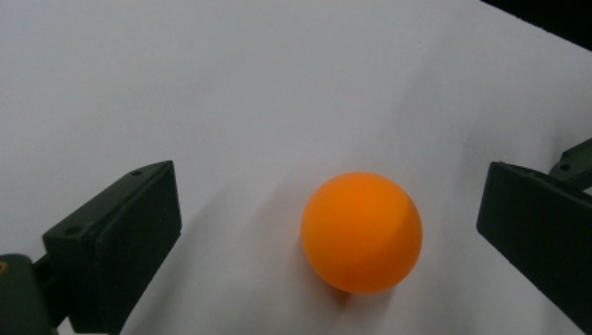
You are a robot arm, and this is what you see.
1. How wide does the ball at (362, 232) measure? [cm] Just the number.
3.8
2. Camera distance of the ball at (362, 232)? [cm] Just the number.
8.7
